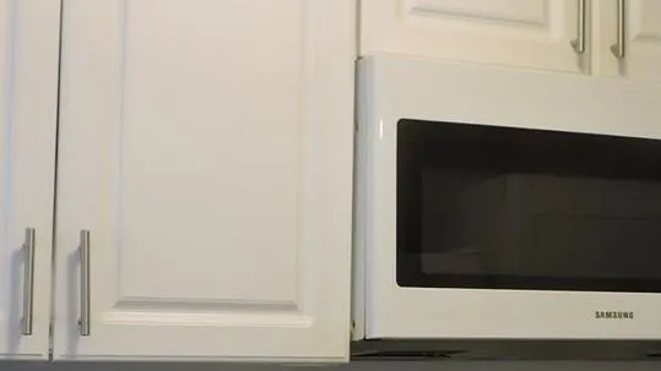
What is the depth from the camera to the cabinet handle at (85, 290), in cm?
173.8
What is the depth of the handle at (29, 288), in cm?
170.9
